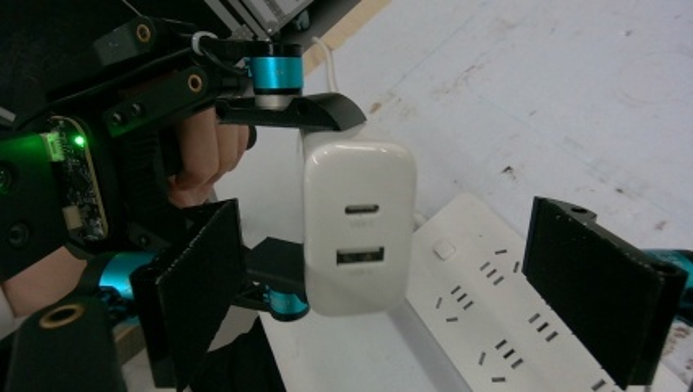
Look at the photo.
1. How far do you reckon the charger at (360, 224) is from the strip at (482, 319)? Tell me briefly.
About 17.4 cm apart.
2. how wide would u say the charger is
Tell me briefly.
I'd put it at 2.7 cm.
3. What's the z-distance of the strip from the camera? Tell me briefly.
Looks like 22.2 cm.
